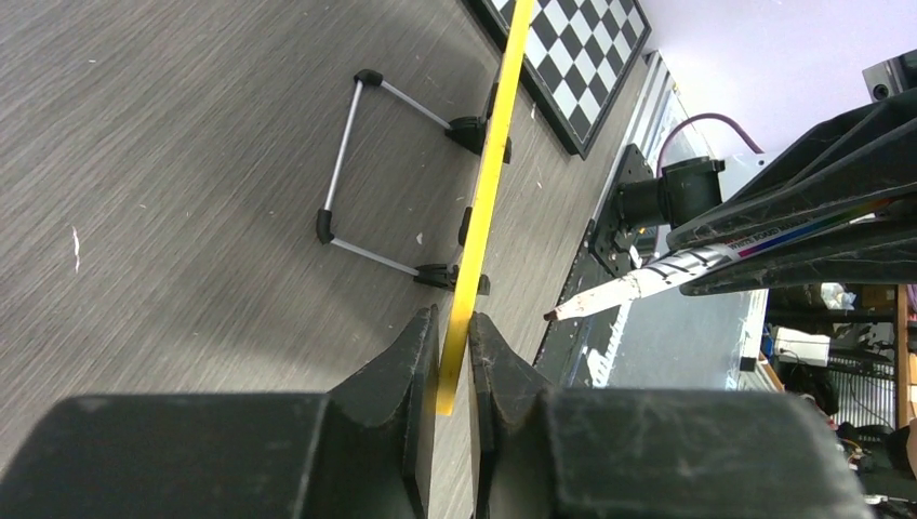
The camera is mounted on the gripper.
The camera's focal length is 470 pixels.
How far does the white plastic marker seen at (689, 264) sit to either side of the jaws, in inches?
right by 3.2
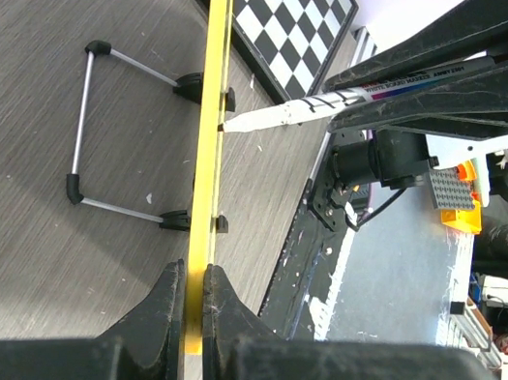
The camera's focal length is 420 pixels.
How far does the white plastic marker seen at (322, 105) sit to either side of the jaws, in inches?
right by 2.2
